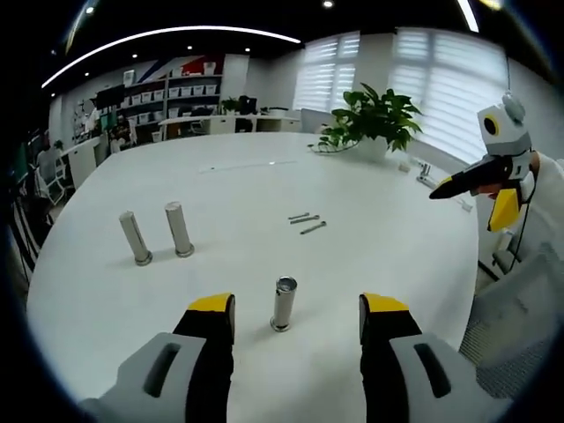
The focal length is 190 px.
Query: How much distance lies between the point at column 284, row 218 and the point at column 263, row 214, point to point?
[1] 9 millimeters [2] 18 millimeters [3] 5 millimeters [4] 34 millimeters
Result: 4
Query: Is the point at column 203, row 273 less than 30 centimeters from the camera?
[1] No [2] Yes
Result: 2
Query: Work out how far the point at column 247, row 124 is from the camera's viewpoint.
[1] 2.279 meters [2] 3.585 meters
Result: 2
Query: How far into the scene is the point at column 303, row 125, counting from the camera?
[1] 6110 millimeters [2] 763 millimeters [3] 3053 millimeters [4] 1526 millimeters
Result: 4
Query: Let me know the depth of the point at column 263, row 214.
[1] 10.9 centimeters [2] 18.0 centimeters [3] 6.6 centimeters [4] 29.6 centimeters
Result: 4
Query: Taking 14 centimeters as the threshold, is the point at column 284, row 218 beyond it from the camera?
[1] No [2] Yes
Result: 2
